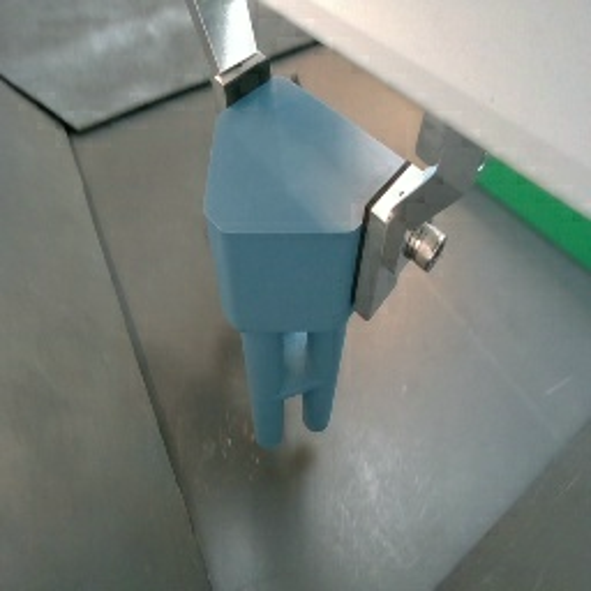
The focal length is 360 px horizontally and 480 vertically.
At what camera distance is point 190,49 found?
1.604 feet

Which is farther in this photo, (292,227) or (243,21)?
(243,21)

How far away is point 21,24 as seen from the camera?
427 mm

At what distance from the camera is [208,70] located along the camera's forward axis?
0.50m

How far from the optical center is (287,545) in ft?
0.77

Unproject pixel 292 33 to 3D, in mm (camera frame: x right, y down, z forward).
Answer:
(5, -298, 542)

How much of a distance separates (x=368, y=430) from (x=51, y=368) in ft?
0.72

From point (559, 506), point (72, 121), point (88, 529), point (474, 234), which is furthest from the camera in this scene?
point (72, 121)

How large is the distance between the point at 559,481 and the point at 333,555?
0.15 metres

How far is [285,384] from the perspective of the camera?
0.19 m

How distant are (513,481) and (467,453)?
3.2cm

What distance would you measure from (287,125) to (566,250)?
34.8 centimetres

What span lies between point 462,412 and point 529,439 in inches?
1.89

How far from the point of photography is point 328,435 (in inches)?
10.54

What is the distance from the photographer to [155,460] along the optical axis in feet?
0.79

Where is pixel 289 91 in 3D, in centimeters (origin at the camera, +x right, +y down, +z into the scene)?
(0.0, -6.1, 14.3)

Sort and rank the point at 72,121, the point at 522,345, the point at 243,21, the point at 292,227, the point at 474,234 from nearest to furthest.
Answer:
1. the point at 292,227
2. the point at 243,21
3. the point at 522,345
4. the point at 474,234
5. the point at 72,121

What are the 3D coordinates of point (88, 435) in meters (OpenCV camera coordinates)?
(-0.124, 0.065, 0.221)

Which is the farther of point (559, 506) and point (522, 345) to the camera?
point (522, 345)

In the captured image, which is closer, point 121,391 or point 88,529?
point 88,529

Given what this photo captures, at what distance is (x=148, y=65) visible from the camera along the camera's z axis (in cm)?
47.1

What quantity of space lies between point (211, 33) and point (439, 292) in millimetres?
269

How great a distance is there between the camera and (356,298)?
131 millimetres
